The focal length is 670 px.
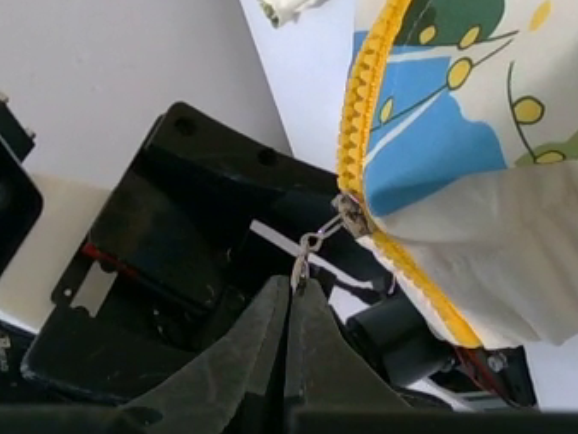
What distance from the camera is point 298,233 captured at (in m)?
0.246

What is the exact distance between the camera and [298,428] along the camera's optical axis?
34 millimetres

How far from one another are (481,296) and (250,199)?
9.7 centimetres

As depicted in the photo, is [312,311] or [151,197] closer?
[312,311]

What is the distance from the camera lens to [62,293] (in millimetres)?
224

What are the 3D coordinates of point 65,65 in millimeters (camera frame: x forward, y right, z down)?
(673, -221, -150)

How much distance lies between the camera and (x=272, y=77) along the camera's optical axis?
2.166 ft

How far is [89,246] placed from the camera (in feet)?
0.754

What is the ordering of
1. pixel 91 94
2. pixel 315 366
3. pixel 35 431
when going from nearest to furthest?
pixel 35 431
pixel 315 366
pixel 91 94

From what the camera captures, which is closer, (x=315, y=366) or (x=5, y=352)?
(x=315, y=366)

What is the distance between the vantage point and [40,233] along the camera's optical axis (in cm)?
23.5

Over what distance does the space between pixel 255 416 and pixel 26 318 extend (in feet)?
0.540

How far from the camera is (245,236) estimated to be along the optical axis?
25.7 centimetres

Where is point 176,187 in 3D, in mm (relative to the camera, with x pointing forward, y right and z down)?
(251, -41, -11)

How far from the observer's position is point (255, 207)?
0.245 meters

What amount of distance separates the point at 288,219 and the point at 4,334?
12.4cm

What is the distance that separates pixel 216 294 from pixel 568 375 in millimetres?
226
